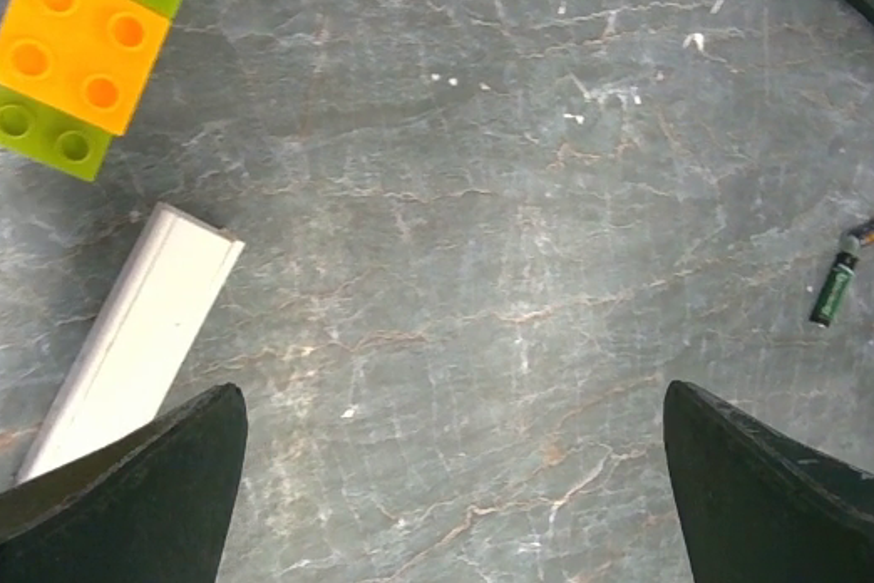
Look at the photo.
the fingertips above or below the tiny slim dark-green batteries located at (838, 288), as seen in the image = below
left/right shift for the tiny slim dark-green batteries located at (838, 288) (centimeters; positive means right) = +21.2
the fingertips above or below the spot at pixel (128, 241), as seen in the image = below
